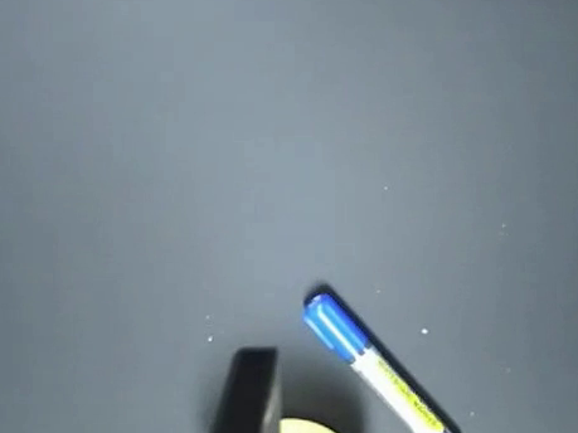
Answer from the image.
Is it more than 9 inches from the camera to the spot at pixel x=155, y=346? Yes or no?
Yes

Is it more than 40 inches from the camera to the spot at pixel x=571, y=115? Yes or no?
No

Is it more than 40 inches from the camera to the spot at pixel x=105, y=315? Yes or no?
No

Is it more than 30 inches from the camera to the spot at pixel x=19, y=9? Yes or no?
No

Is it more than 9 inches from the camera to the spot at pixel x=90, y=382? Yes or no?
Yes

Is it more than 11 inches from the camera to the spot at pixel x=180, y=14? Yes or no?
Yes

